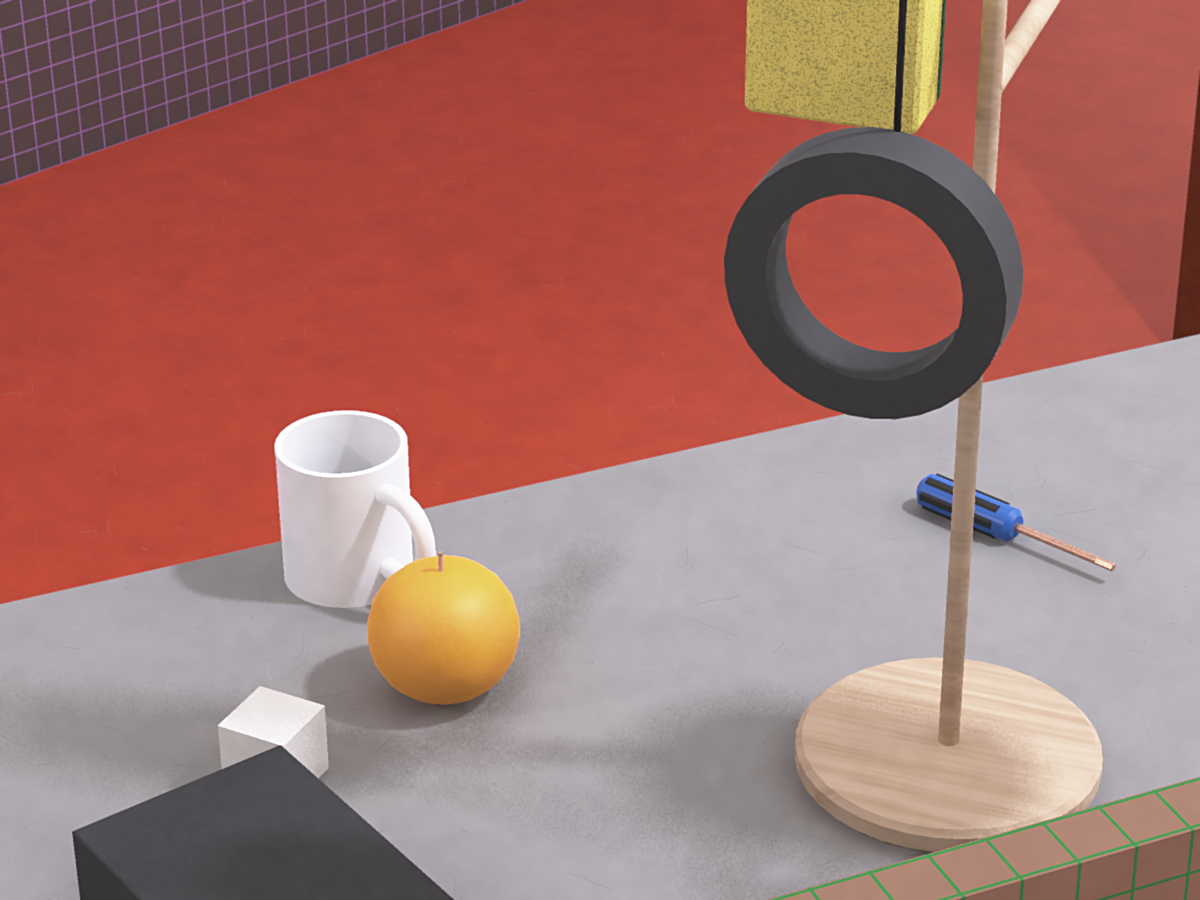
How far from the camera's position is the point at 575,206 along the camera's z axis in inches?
162.65

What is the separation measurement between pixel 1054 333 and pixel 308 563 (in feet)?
7.87

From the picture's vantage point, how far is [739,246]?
1.12 meters

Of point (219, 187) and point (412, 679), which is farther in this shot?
point (219, 187)

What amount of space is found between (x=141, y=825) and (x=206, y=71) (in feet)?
10.55

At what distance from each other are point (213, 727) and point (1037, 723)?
1.292ft

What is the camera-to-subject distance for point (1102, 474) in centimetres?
164.2

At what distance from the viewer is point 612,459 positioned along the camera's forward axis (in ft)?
11.59

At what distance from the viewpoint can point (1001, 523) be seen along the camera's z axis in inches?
61.85

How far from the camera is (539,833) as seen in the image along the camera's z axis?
1368mm

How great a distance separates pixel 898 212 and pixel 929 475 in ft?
8.32

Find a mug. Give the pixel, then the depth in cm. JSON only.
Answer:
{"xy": [346, 507], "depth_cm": 150.2}

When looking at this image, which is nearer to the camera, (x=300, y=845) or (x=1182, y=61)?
(x=300, y=845)

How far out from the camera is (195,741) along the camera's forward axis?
4.696ft

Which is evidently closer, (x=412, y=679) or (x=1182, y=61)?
(x=412, y=679)

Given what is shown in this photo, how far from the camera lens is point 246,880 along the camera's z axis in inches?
48.90

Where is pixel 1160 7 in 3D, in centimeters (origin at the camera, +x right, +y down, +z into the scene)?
(88.9, -70.2, 474.8)

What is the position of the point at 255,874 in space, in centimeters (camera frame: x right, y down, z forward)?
(-14.3, 17.7, 124.5)
